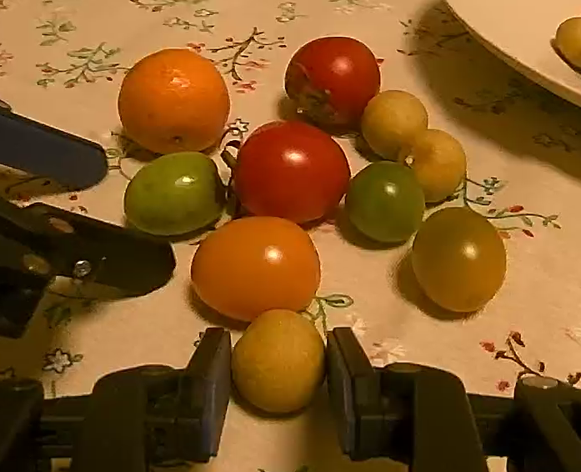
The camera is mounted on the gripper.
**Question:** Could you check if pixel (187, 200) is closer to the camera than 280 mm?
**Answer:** Yes.

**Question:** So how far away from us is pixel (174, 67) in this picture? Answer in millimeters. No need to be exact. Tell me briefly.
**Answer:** Depth: 224 mm.

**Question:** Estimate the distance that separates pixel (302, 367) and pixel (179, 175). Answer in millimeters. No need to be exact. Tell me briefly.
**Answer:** Somewhere around 87 mm.

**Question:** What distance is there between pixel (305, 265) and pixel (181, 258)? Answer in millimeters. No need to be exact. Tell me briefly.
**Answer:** About 51 mm apart.

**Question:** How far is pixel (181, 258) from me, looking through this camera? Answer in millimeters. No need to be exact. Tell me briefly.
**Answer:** Roughly 206 mm from the viewpoint.

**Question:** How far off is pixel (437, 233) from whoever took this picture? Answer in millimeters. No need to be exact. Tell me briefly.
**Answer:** Roughly 180 mm.

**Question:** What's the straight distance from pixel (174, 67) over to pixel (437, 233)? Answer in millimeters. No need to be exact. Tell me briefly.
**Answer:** Estimated: 115 mm.

